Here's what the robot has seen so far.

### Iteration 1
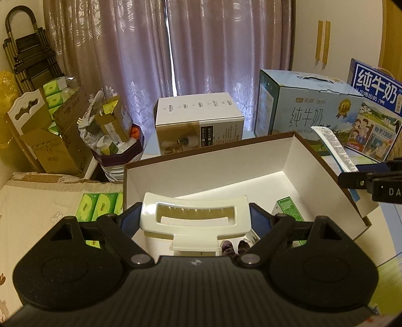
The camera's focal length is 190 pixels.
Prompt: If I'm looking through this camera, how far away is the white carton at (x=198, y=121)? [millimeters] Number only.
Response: 364

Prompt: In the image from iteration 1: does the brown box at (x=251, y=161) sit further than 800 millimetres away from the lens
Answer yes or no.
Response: No

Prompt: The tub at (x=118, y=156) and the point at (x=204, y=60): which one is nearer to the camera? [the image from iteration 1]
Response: tub at (x=118, y=156)


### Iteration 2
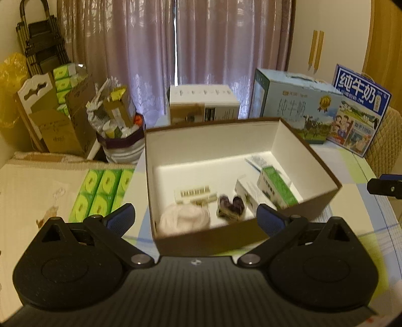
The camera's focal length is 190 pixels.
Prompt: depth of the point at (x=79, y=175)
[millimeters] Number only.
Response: 806

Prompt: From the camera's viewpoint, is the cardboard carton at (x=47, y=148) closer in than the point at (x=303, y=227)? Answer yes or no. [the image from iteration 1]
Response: No


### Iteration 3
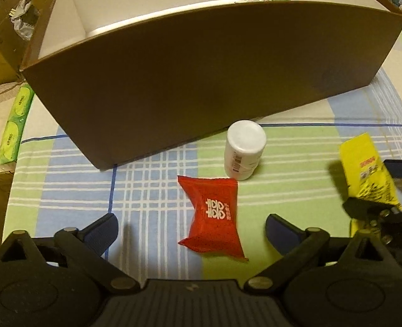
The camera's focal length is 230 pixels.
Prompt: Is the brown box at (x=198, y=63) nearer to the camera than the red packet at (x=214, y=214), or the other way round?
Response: brown box

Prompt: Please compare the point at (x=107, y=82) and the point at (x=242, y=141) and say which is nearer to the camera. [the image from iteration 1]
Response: point at (x=242, y=141)

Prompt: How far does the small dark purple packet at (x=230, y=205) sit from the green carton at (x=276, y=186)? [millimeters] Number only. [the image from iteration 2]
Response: 109


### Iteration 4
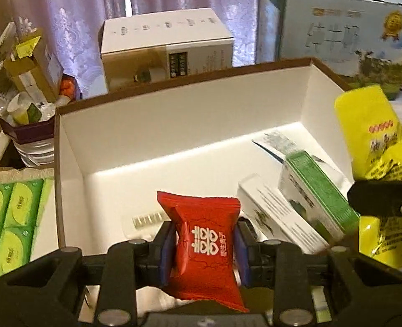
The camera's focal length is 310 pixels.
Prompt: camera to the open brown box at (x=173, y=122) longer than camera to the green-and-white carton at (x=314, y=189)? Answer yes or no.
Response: Yes

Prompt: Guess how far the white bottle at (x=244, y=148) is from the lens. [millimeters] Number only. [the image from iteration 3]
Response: 151

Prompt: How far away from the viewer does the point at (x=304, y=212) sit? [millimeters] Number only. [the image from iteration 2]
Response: 290


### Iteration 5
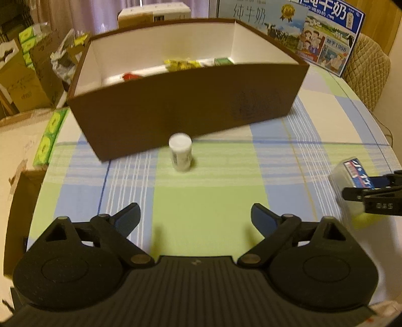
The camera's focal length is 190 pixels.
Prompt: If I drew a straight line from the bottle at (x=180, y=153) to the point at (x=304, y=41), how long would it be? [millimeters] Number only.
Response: 608

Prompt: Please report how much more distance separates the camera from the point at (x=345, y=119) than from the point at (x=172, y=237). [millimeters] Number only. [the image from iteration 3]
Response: 48

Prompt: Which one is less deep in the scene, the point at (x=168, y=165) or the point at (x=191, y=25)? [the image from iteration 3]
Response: point at (x=191, y=25)

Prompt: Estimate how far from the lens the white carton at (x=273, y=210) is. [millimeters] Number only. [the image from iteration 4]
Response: 322

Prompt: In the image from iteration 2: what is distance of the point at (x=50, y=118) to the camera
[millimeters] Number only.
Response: 745

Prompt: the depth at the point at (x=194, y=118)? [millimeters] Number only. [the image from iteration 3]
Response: 178

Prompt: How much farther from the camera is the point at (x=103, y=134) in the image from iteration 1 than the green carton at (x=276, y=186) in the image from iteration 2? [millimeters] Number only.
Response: 534

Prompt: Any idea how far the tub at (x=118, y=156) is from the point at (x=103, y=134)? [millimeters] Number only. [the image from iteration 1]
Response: 151

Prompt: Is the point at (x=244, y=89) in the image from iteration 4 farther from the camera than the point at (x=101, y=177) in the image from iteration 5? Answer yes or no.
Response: Yes

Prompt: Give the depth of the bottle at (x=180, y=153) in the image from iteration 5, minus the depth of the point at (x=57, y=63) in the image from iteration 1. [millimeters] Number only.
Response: -915

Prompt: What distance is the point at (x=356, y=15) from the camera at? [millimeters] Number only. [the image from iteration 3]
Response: 127

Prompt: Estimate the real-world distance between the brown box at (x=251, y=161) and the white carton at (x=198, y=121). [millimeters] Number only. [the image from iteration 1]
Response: 134

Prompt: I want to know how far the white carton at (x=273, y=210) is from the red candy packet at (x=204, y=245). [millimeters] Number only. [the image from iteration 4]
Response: 209

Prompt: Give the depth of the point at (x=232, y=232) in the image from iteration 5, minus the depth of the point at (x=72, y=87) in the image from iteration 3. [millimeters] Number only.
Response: 101

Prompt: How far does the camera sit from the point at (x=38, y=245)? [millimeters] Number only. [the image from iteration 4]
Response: 333

